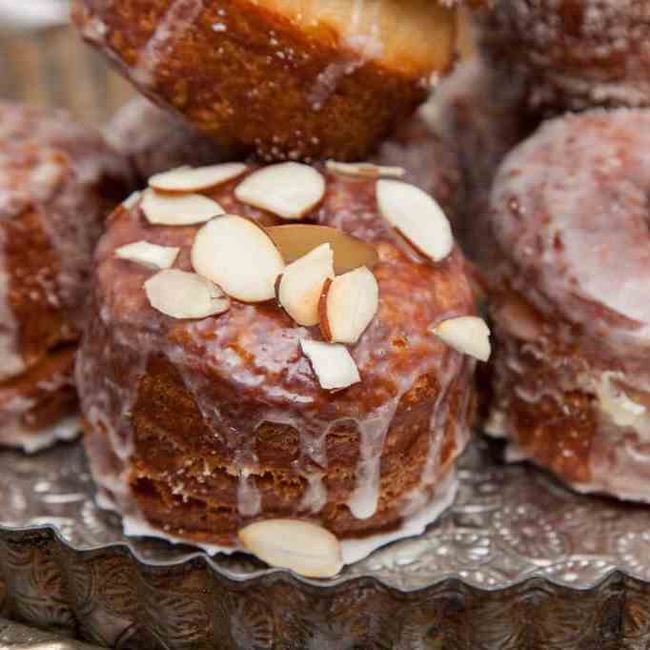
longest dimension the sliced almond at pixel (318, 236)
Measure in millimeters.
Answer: The longest side of the sliced almond at pixel (318, 236) is approximately 22 mm.
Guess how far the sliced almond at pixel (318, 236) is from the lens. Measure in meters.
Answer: The range from the camera to the sliced almond at pixel (318, 236) is 0.302 m.
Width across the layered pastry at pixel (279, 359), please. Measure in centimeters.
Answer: For the layered pastry at pixel (279, 359), the width is 7.4 cm.
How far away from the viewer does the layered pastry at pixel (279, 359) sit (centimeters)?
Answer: Seen from the camera, the layered pastry at pixel (279, 359) lies at a depth of 28.3 cm.
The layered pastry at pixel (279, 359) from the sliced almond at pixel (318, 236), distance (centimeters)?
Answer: The straight-line distance between the layered pastry at pixel (279, 359) and the sliced almond at pixel (318, 236) is 3.1 cm.
